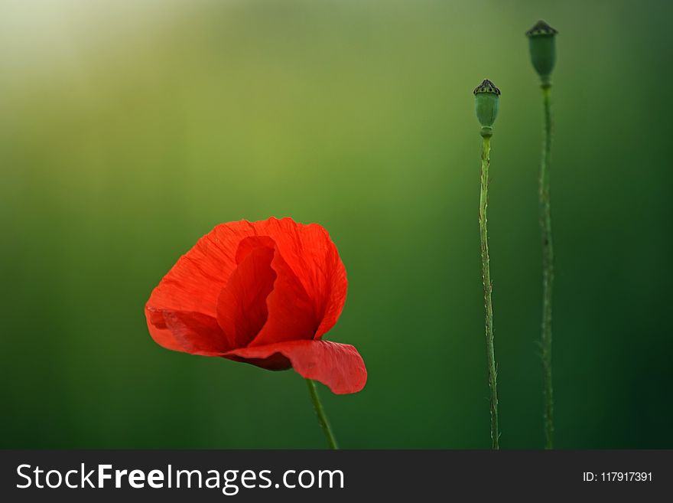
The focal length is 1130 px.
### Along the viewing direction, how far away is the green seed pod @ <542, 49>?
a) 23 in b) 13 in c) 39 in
b

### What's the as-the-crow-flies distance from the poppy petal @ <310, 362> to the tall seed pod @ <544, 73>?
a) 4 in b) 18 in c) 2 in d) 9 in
a

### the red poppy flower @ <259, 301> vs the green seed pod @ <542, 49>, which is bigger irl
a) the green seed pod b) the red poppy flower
b

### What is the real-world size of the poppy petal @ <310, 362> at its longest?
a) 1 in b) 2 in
b

